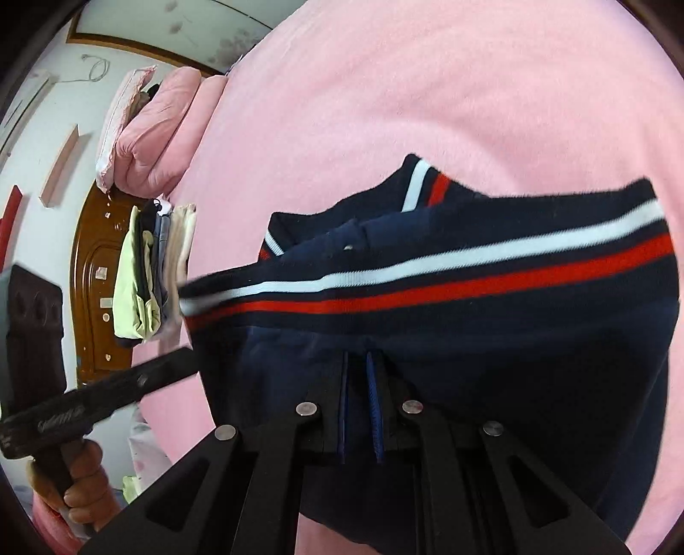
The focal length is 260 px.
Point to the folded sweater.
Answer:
(470, 325)

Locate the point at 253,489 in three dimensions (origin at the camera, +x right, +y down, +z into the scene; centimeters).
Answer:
(-2.2, 4.8, 4.4)

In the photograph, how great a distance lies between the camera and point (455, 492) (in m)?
0.042

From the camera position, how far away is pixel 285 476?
0.050 metres

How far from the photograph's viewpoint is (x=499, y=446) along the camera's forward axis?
0.056 meters

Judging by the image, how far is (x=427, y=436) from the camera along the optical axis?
0.210ft

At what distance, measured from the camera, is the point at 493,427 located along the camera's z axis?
0.212 feet

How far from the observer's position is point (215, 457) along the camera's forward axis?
0.178 ft

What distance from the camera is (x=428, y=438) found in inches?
2.49

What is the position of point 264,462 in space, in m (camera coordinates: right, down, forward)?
(-0.022, 0.046, 0.054)

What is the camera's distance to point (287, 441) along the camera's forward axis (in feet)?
0.209
